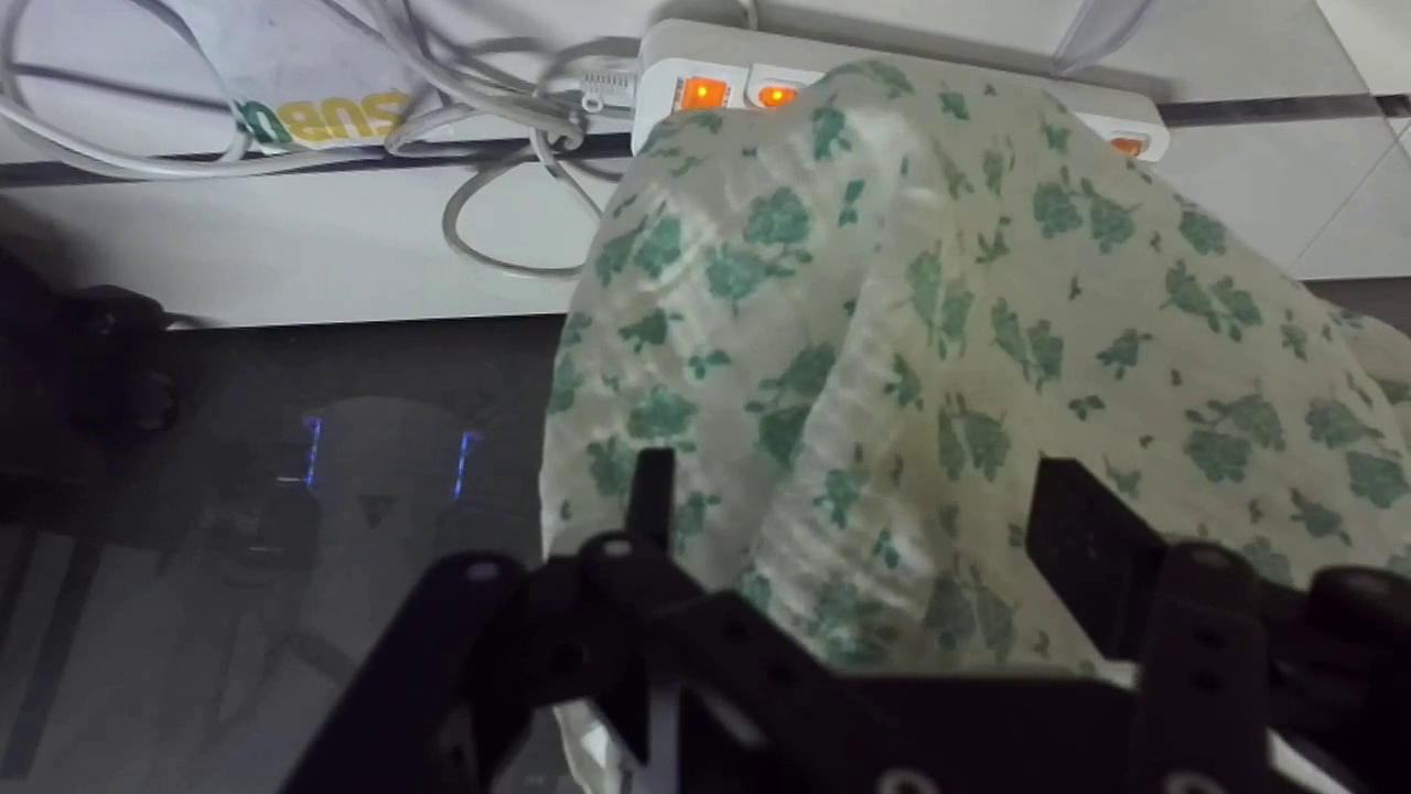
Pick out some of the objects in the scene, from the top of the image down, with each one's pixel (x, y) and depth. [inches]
- white power strip: [740, 68]; 16.5 in
- white plastic bag: [298, 76]; 17.8 in
- white cable: [540, 115]; 17.5 in
- white cable: [404, 140]; 17.9 in

